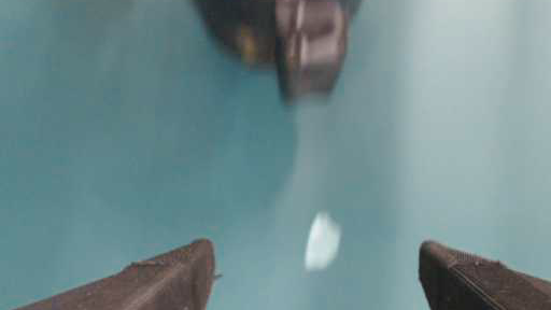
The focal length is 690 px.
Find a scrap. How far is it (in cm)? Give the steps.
Position in the image: (320, 241)
Edge pixels: (317, 270), (328, 214)
Size in the image = √((328 − 317)² + (270 − 214)²) = 57 px
Actual size ≈ 2.2 cm
Depth = focal length × actual size ÷ size in the image = 690 × 2.2 ÷ 57 = 26.6 cm
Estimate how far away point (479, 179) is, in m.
0.28
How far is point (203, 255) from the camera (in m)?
0.15
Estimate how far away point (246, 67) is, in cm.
27.5
